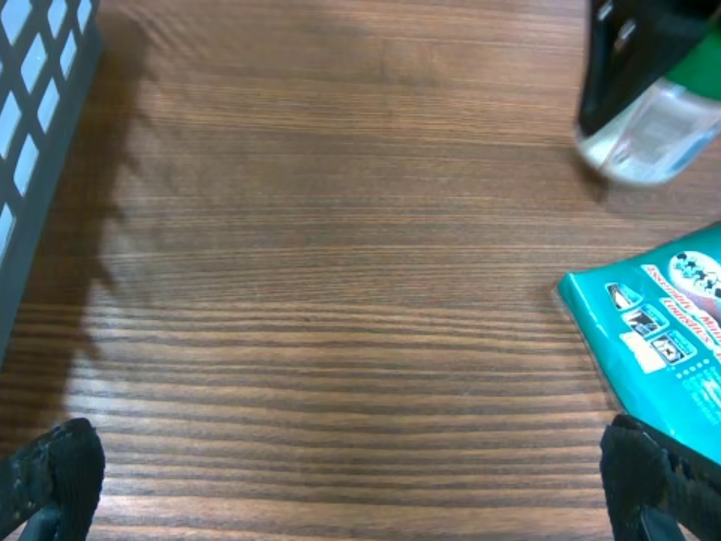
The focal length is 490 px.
camera-nearest of the spot at pixel 114,433 and the spot at pixel 83,429: the spot at pixel 83,429
the spot at pixel 631,96 camera range: 24.0 centimetres
the spot at pixel 631,96 ↔ the spot at pixel 364,81 distance: 16.8 centimetres
Euclidean the spot at pixel 280,215–the spot at pixel 430,493: 15.9 centimetres
true distance the spot at pixel 83,266 to the spot at pixel 83,429: 17.5 centimetres
